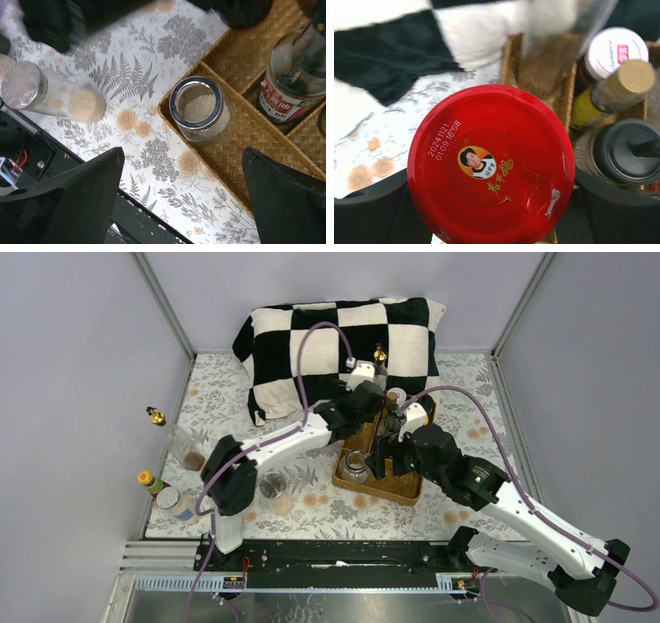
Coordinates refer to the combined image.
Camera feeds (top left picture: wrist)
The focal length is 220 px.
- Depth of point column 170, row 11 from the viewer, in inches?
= 17.0
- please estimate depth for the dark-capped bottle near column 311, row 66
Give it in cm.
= 16.1
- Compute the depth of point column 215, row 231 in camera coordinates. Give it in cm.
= 33.9
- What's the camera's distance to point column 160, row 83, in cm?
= 41.4
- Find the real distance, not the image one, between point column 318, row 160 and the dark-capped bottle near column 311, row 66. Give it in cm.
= 21.0
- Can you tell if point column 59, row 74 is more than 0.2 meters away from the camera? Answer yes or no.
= Yes
